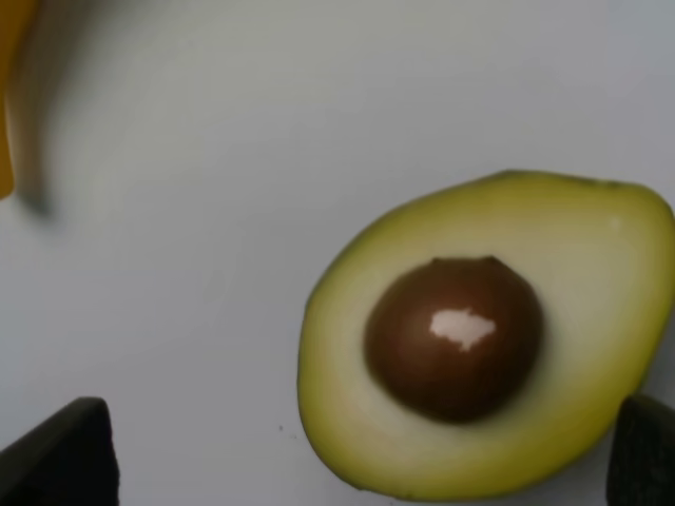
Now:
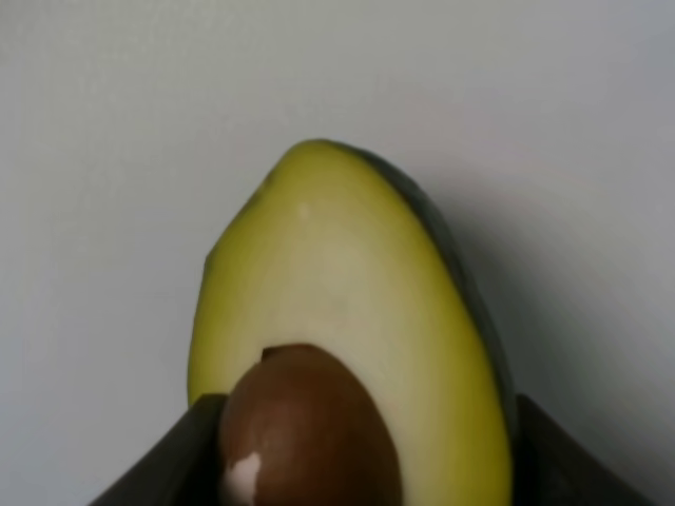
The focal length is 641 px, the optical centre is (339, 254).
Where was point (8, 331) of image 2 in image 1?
[148, 237]
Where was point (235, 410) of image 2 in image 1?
on the gripper
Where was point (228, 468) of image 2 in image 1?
on the gripper
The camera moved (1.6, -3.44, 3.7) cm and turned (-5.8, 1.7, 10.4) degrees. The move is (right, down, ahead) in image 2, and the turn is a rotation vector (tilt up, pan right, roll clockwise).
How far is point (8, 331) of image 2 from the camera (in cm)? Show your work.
Same point in image 1: (148, 237)
Lens distortion: small
With the camera's turn undone = (148, 237) rotated by (5.8, -1.7, -10.4) degrees = (120, 209)
Parallax in y = 209 − 331 = -122 px
Pixels from centre = 209 − 254 = -45 px
Depth = (focal length × move down − pixels from centre × move ahead) ÷ parallax = (641 × (-3.44) − (-45) × 3.7) ÷ (-122) = (-2205.04 − (-166.5)) ÷ (-122) = -2038.54 ÷ (-122) = 16.7 cm
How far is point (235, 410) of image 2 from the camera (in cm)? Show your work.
Same point in image 1: it moves with the camera, so can't triangulate
Depth by eye ≈ 9.3 cm
